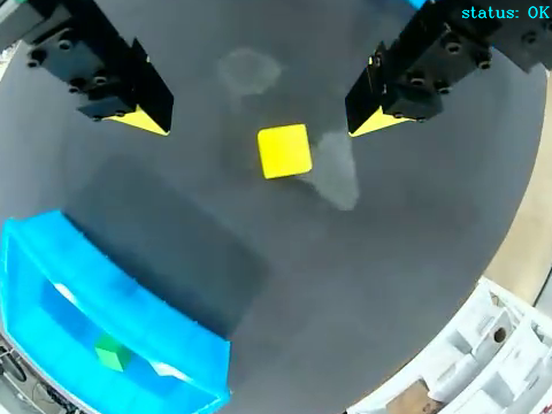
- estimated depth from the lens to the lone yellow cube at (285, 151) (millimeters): 152
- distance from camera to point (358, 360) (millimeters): 226
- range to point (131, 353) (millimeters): 199
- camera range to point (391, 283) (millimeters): 210
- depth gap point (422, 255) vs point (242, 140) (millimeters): 30
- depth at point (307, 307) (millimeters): 207
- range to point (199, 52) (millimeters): 161
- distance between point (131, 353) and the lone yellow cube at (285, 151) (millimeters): 264
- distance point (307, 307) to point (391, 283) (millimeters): 87
